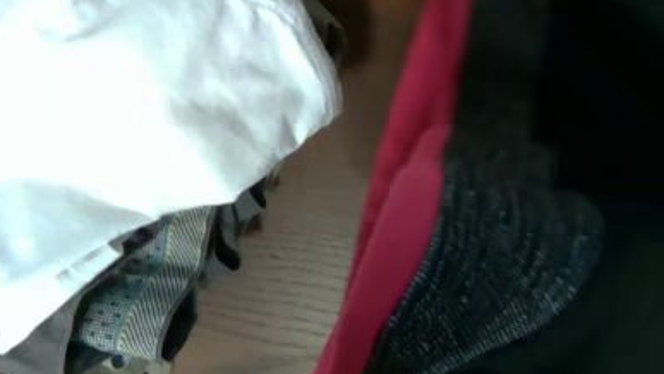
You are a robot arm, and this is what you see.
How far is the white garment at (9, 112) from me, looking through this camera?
8.6 inches
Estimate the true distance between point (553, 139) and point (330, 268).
5.4 inches
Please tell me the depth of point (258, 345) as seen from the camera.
12.9 inches
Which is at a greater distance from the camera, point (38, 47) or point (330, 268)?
point (330, 268)
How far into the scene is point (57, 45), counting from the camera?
8.0 inches
